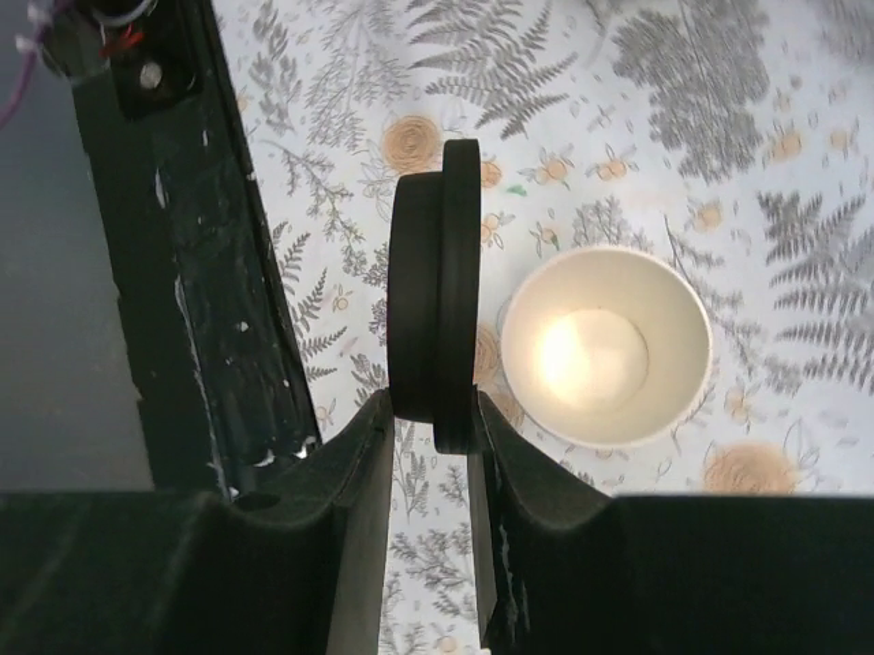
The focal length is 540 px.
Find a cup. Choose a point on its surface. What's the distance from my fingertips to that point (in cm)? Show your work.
Where the fingertips would meet: at (432, 402), depth: about 14.9 cm
Cup: at (608, 335), depth: about 31.5 cm
Forward = object depth - fingertip depth = 31.5 - 14.9 = 16.6 cm
Right of the fingertips: about 10.2 cm
Down from the fingertips: about -1.8 cm
Distance = sqrt(forward^2 + right^2 + down^2) = sqrt(16.6^2 + 10.2^2 + (-1.8)^2) = 19.6 cm
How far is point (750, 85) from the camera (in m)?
0.314
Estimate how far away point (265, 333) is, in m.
0.370
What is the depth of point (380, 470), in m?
0.105
